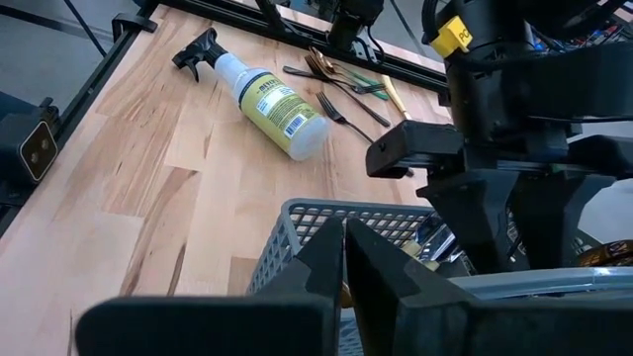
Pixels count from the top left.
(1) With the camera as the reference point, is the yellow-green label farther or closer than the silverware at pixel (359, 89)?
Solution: closer
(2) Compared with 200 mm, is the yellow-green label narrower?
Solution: yes
